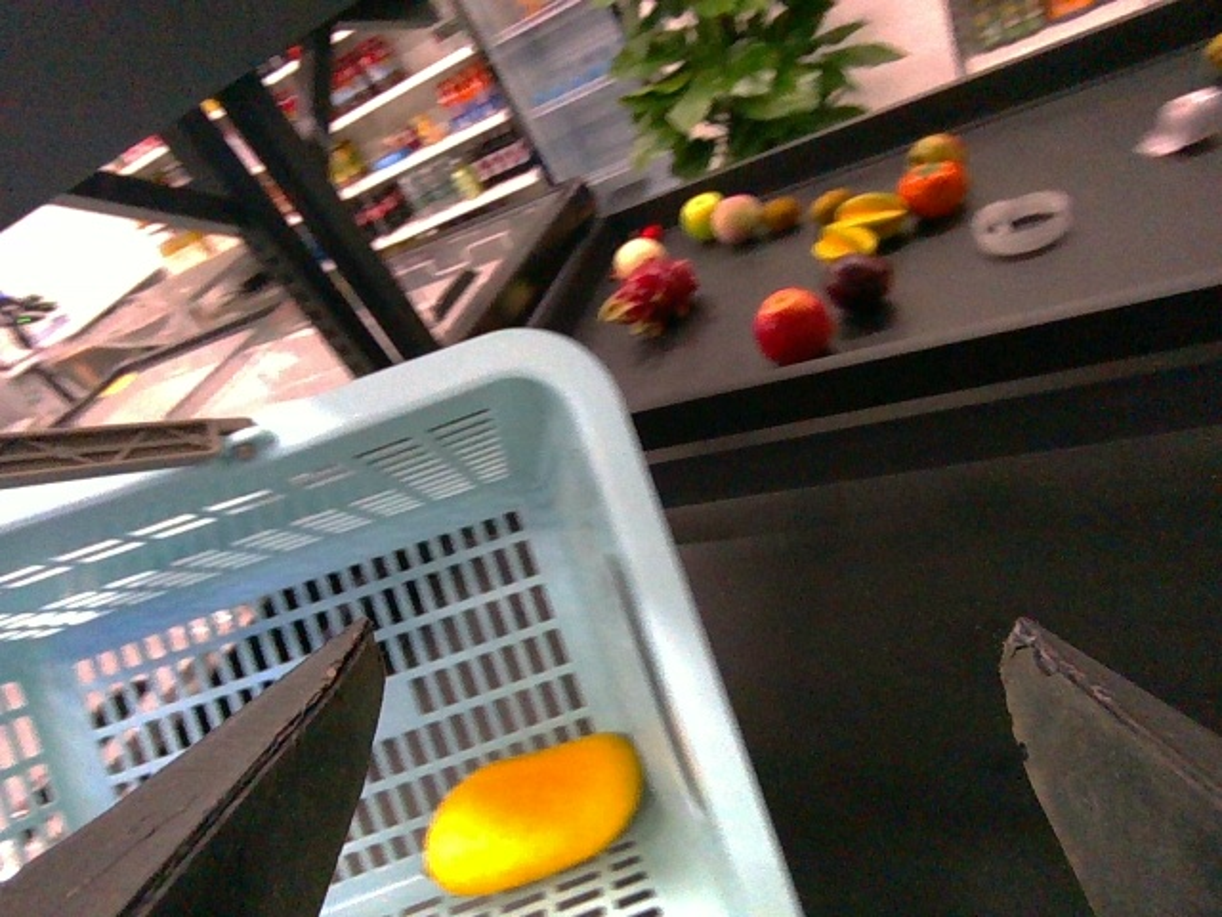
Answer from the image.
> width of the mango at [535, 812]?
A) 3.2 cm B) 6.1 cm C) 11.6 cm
B)
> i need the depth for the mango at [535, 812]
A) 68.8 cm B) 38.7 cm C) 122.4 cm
B)
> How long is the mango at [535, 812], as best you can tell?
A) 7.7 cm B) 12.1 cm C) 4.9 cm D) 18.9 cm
B)
